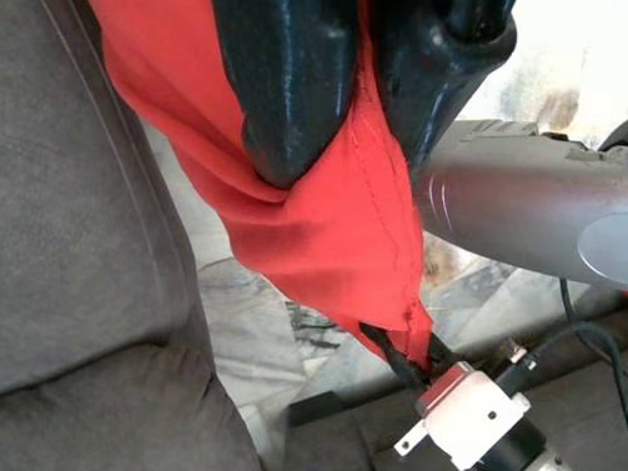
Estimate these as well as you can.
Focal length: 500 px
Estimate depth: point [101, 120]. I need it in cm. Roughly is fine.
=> I'd say 42 centimetres.
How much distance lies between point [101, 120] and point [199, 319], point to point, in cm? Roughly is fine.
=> Just about 27 centimetres.
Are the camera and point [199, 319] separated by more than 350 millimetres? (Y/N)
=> Y
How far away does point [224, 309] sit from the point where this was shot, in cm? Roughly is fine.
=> The depth is 105 centimetres.
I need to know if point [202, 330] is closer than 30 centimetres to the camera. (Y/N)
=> N
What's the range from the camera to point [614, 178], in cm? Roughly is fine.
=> 26 centimetres, roughly.
